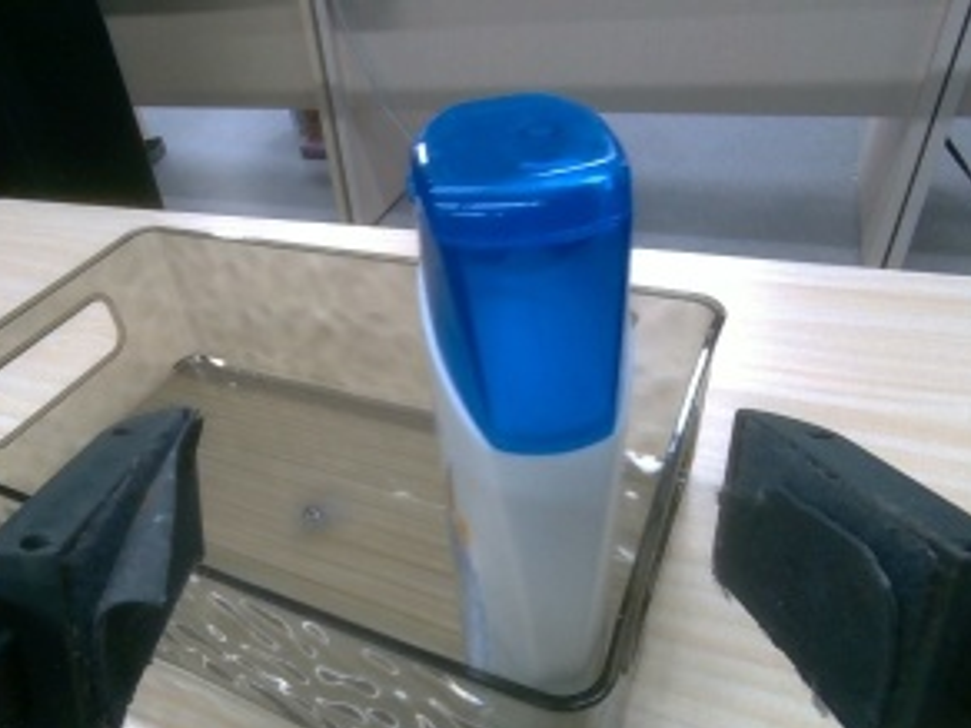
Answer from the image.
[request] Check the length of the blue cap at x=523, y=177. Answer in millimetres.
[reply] approx. 58 millimetres
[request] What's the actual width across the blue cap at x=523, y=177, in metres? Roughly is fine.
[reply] approx. 0.03 metres
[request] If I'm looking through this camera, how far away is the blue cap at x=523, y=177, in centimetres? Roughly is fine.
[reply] approx. 10 centimetres
